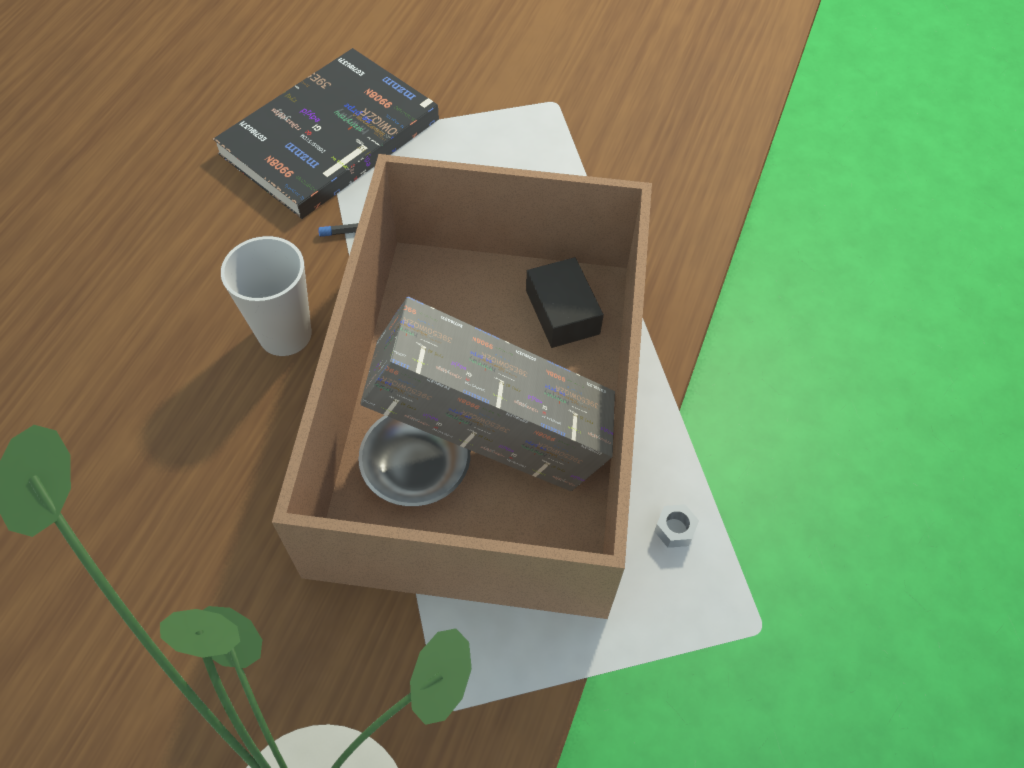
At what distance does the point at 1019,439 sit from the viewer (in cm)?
163.8

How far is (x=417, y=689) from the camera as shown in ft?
1.616

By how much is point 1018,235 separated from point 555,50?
49.22 inches

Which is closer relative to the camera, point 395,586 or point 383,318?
point 395,586

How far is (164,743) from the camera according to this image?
70.5cm

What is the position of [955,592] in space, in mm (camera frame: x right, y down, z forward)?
(720, 339, 1487)

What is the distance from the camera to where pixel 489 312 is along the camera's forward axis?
0.920m

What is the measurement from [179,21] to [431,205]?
1.650ft

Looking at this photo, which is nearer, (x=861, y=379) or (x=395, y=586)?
(x=395, y=586)

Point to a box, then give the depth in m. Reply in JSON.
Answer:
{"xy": [490, 396], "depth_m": 0.729}

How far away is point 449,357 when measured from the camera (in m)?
0.730

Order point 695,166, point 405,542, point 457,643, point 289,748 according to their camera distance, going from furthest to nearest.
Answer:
point 695,166 > point 405,542 > point 289,748 > point 457,643

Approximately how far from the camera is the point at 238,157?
1000mm

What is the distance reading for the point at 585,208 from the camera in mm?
884

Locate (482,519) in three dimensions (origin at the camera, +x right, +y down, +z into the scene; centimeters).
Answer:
(-2.6, 11.9, 80.2)

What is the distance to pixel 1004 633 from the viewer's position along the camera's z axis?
4.767 feet

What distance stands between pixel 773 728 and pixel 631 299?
0.862 m

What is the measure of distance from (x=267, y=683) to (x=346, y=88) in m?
0.669
